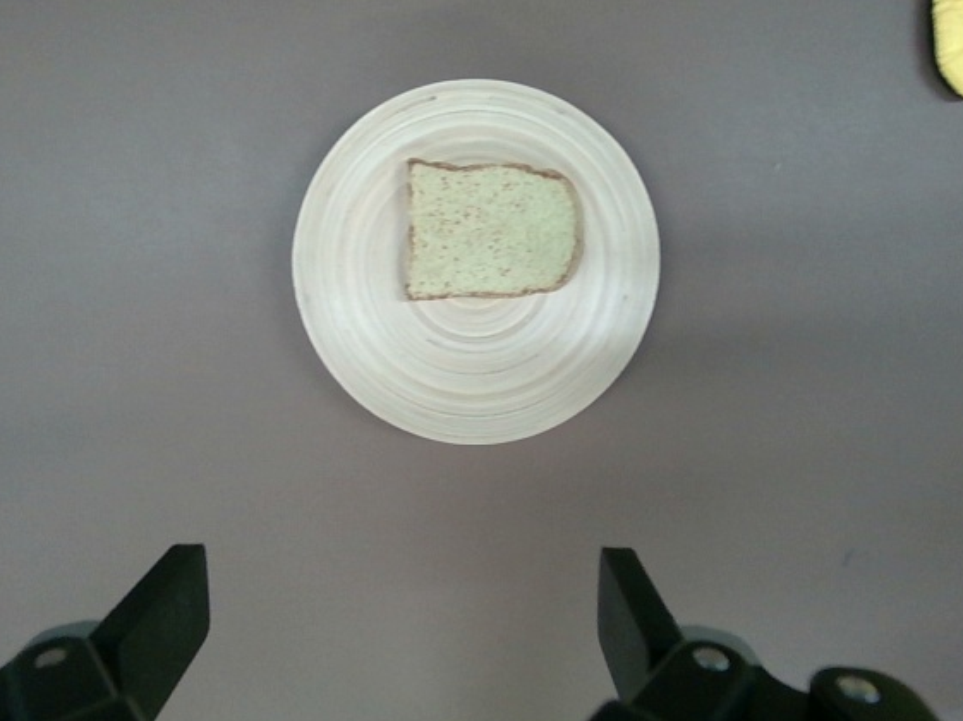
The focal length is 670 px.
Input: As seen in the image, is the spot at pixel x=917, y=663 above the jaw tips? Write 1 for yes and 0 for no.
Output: 0.
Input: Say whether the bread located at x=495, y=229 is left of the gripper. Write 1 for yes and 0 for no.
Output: 0
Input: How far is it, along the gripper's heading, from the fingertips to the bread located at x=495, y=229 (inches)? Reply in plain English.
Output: Along the tool axis, the bread located at x=495, y=229 sits beyond the tool tip by 15.8 in.
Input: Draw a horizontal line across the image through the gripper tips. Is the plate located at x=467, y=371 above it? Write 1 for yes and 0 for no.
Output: 1.
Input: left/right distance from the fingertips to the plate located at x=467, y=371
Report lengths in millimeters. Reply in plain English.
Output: Measured sideways from the fingers, the position of the plate located at x=467, y=371 is 30 mm right.
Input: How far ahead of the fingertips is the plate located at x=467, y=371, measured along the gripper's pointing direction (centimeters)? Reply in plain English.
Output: Projected onto the approach axis, the distance from the fingertips to the plate located at x=467, y=371 comes to 42.5 cm.
